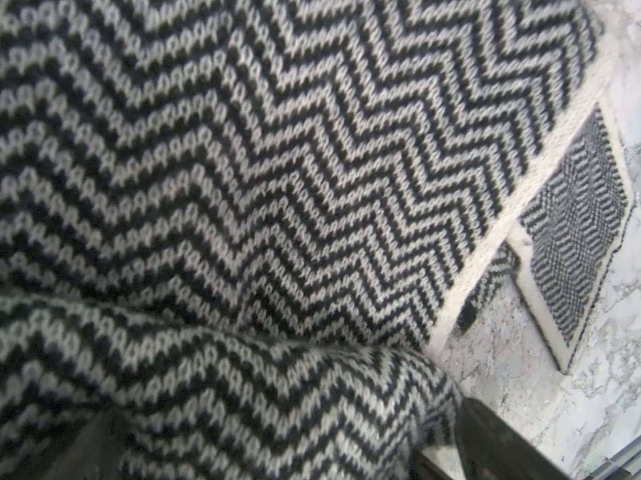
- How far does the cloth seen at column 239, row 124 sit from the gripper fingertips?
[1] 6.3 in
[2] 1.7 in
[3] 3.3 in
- 3
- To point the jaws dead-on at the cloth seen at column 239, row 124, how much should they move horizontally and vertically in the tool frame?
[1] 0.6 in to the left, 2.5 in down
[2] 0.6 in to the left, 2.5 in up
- 2
